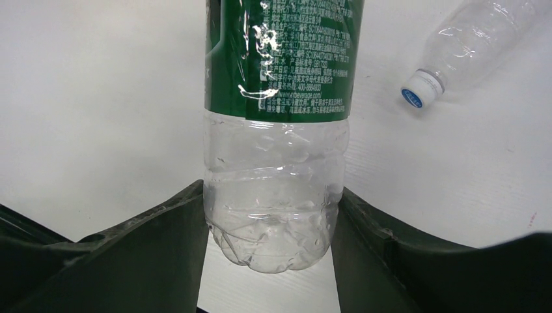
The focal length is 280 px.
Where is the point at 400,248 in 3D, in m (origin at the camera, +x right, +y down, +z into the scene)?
(0.031, 0.023, 0.068)

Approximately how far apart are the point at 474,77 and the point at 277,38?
11.38 inches

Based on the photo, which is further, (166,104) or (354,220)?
(166,104)

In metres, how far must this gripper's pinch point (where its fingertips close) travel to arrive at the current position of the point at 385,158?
0.186

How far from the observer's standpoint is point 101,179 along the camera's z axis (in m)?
0.353

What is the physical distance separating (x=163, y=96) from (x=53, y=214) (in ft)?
0.689

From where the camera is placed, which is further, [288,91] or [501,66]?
[501,66]

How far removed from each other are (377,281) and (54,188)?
16.82 inches

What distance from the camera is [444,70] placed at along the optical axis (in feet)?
0.835

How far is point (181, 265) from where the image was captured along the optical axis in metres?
0.100

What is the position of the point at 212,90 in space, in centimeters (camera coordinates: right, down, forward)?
(-2.1, -2.2, 9.7)

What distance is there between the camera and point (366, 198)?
11.43 inches

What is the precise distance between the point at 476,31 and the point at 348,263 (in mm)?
255

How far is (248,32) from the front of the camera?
8.3 cm

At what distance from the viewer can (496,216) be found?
266 millimetres

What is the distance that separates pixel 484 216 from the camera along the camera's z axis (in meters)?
0.268

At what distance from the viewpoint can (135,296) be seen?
2.67 inches

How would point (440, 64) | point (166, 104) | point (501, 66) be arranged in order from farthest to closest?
1. point (166, 104)
2. point (501, 66)
3. point (440, 64)

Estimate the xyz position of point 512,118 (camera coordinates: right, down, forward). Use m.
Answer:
(0.236, -0.036, 0.275)

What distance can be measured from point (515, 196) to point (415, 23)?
0.203m

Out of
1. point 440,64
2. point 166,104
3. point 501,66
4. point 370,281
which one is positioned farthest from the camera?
point 166,104

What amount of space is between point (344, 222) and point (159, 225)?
0.228ft

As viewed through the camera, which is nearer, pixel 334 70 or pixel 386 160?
pixel 334 70

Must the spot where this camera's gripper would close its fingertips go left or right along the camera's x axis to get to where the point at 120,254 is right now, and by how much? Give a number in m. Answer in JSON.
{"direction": "left", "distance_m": 0.032}

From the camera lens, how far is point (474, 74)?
0.257m

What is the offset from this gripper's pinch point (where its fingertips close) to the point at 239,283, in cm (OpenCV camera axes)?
(-3.4, 12.0, 15.3)

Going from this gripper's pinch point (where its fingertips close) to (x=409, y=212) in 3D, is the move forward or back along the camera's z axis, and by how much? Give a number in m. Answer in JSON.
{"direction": "forward", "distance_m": 0.131}
